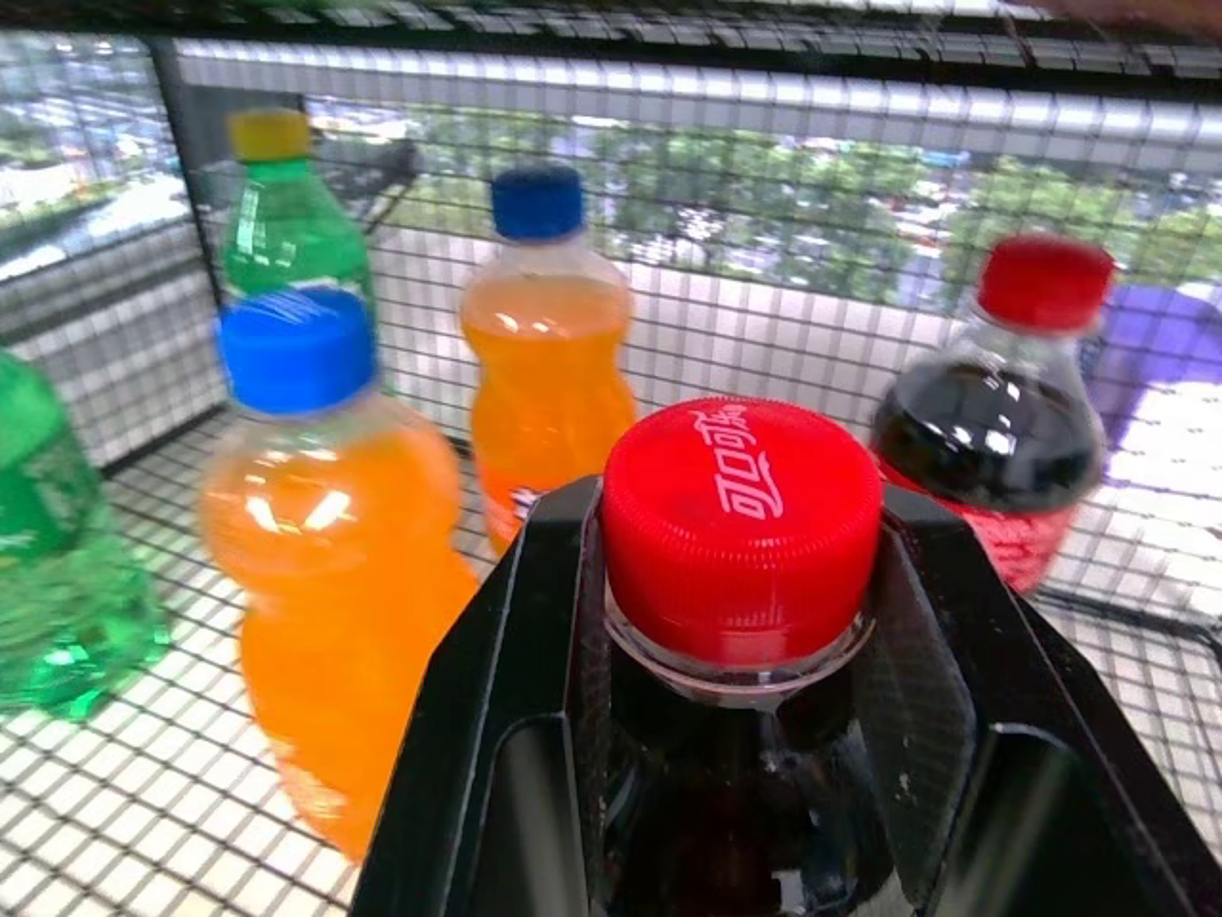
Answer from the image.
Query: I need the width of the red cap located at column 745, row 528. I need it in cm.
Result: around 2.7cm
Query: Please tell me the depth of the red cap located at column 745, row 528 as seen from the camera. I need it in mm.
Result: around 72mm
